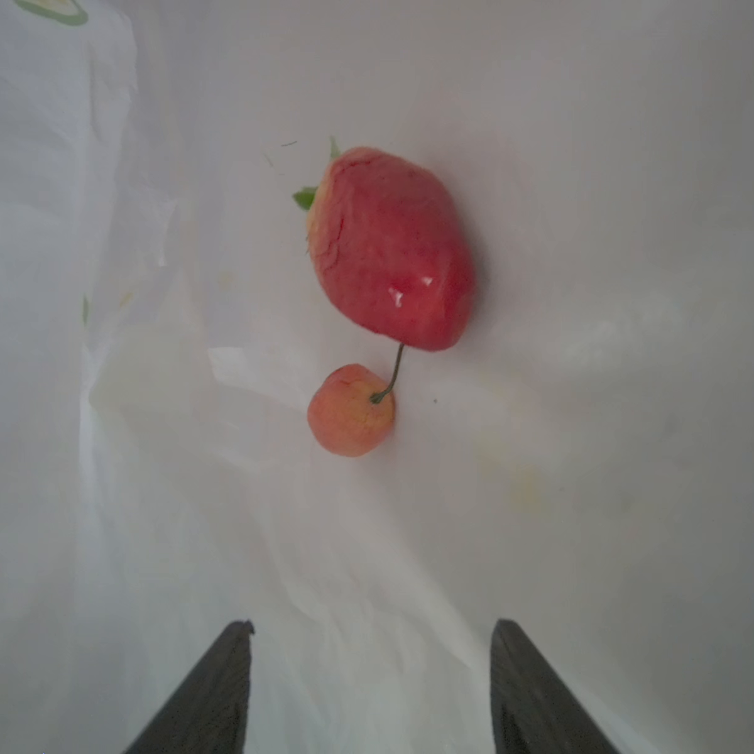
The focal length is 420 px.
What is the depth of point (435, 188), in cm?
12.7
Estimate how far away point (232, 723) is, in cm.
7.6
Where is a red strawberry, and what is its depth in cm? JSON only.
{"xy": [389, 249], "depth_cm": 12.4}
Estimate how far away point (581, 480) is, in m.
0.111
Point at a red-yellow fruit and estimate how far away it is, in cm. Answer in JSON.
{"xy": [350, 422], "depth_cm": 18.0}
